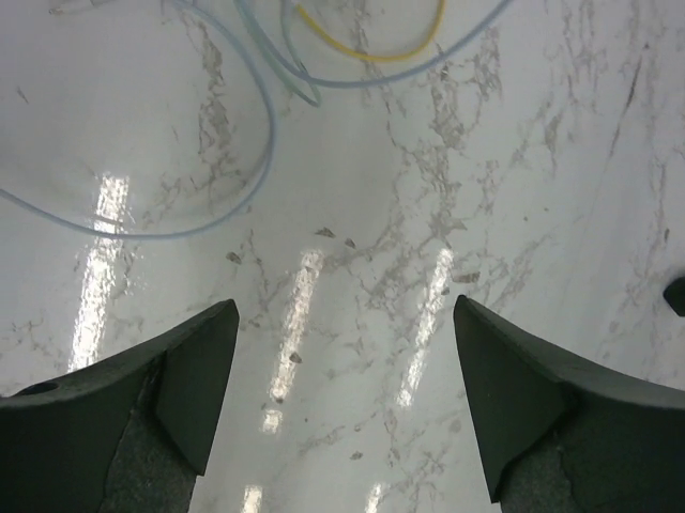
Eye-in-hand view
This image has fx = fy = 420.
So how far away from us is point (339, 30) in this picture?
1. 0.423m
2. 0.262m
2.
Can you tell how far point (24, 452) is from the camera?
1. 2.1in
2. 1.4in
1.
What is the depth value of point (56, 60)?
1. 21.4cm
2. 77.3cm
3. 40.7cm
1.
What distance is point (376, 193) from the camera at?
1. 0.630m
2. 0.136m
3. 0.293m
3.
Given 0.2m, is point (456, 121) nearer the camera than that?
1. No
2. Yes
1.
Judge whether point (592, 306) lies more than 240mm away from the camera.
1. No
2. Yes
2.
